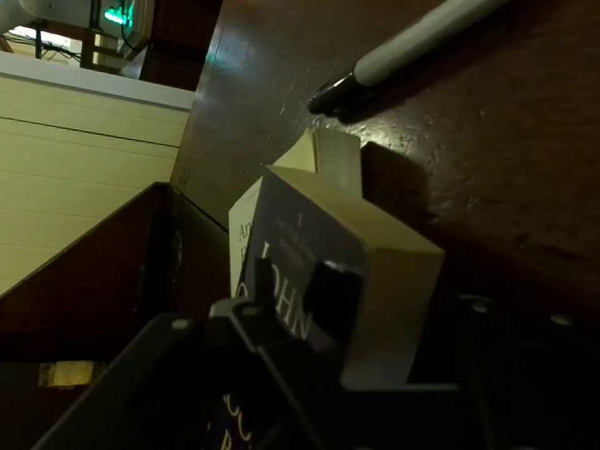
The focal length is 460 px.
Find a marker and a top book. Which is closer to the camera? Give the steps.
Marker: at (442, 19), depth ≈ 18.9 cm
Top book: at (325, 152), depth ≈ 23.4 cm
Compare the depths: 18.9 < 23.4
Answer: marker
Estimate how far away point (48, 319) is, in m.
0.672
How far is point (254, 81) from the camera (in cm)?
42.4
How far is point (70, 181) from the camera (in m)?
1.044
